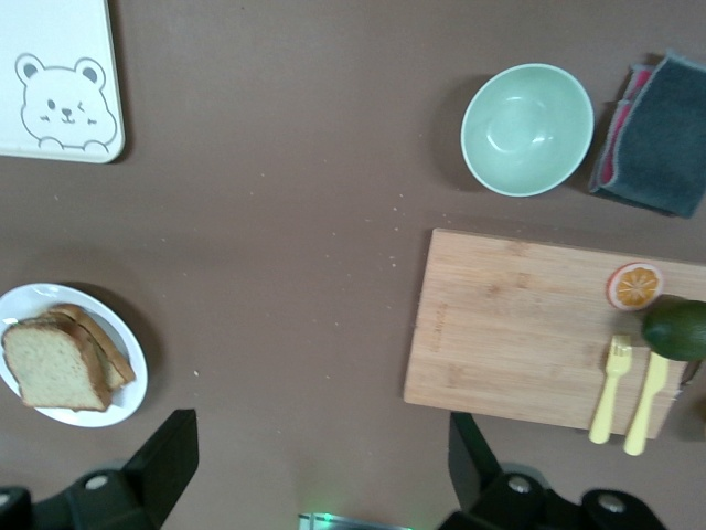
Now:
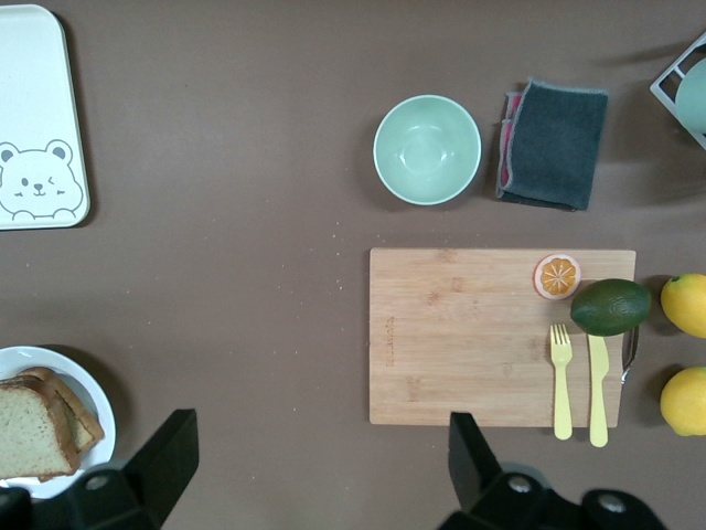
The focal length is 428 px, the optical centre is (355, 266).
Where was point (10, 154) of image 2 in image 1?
[33, 68]
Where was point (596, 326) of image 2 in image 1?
[669, 350]
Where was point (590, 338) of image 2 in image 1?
[654, 354]
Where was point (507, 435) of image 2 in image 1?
[540, 431]
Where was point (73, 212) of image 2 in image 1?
[106, 146]
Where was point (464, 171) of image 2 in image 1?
[562, 162]
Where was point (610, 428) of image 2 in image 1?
[648, 439]
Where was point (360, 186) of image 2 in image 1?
[433, 156]
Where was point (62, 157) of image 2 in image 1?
[93, 80]
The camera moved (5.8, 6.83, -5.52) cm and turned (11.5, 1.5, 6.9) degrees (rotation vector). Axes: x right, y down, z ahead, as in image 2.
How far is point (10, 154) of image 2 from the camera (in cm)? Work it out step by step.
In image 1: (33, 68)
Lens distortion: small
Corrected for the turn = (33, 68) rotated by (-11.5, -1.5, -6.9) degrees = (20, 200)
Disparity in y = 200 − 154 = 46 px
Pixels from centre = 200 − 266 = -66 px
Depth = (focal length × move down − pixels from centre × move ahead) ÷ disparity = (428 × 6.83 − (-66) × (-5.52)) ÷ 46 = (2923.24 − 364.32) ÷ 46 = 2558.92 ÷ 46 = 55.6 cm
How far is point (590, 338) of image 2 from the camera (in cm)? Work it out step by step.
In image 1: (654, 354)
Lens distortion: small
Corrected for the turn = (654, 354) rotated by (-11.5, -1.5, -6.9) degrees = (667, 407)
Disparity in x = 667 − 590 = 77 px
Pixels from centre = 667 − 355 = 312 px
Depth = (focal length × move right − pixels from centre × move ahead) ÷ disparity = (428 × 5.8 − 312 × (-5.52)) ÷ 77 = (2482.4 − (-1722.24)) ÷ 77 = 4204.64 ÷ 77 = 54.6 cm
